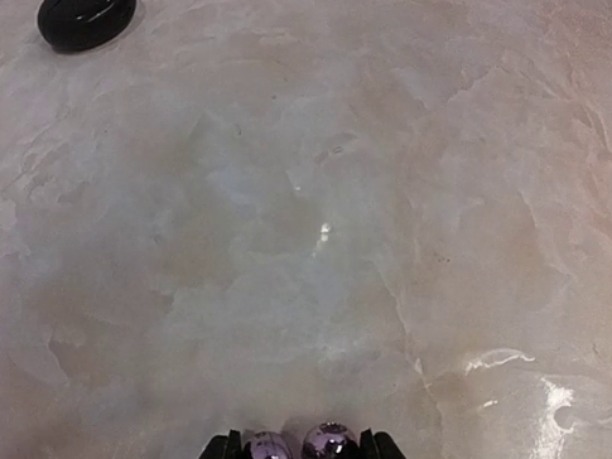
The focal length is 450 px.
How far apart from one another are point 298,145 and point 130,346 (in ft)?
0.27

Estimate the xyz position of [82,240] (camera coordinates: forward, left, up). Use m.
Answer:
(0.129, 0.070, -0.003)

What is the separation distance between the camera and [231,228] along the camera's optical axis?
13.1 cm

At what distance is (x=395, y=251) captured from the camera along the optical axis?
5.05 inches

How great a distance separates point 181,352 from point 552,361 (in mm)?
104

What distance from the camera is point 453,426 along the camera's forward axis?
103mm

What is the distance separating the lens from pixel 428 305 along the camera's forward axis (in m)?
0.12

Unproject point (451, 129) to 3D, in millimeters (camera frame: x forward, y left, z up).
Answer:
(153, -53, 36)

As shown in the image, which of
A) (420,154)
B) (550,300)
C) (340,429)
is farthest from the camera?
(420,154)

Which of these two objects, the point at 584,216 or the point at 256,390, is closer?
the point at 256,390

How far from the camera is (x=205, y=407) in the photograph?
4.13 inches

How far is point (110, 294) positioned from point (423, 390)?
91 mm

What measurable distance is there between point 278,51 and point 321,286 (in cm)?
10.4

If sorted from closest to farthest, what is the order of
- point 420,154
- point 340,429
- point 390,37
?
point 340,429 → point 420,154 → point 390,37

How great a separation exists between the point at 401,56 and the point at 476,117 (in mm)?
42

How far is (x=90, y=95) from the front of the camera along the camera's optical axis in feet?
0.53

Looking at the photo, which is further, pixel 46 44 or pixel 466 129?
pixel 46 44

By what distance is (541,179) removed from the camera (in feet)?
0.47

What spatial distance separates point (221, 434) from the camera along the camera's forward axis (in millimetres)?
102

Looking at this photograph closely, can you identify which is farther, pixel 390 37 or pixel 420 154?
pixel 390 37

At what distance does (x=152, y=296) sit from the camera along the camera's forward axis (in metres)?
0.12

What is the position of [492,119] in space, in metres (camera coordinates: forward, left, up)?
(0.157, -0.071, 0.042)

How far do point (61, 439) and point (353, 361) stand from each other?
82 mm
